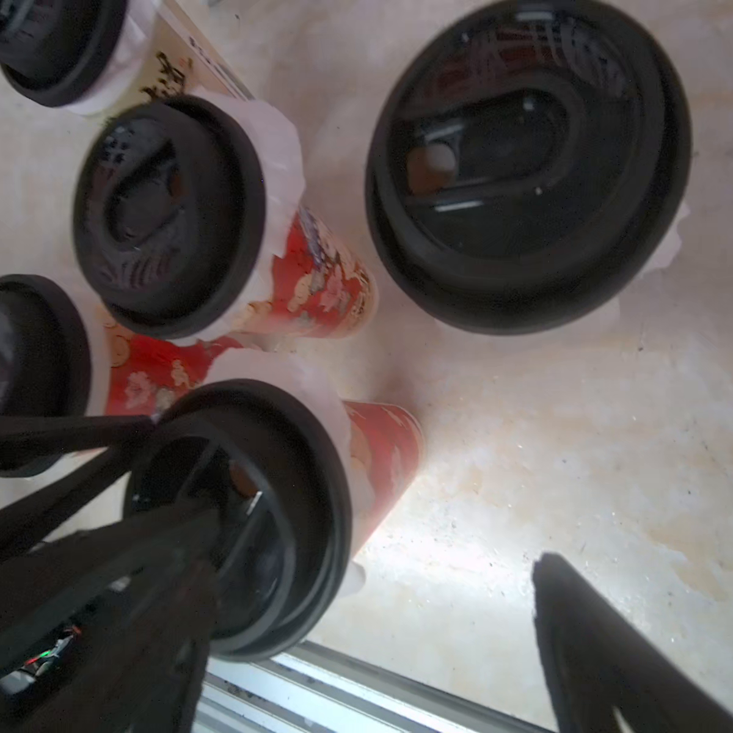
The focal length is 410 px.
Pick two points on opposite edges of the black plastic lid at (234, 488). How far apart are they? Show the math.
True span ~ 8.7 cm
Endpoints: (179, 400), (317, 620)
Apparent span = sqrt((317 - 179)**2 + (620 - 400)**2) = 260 px
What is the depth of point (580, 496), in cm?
25.9
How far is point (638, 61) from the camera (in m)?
0.097
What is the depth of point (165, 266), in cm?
14.9
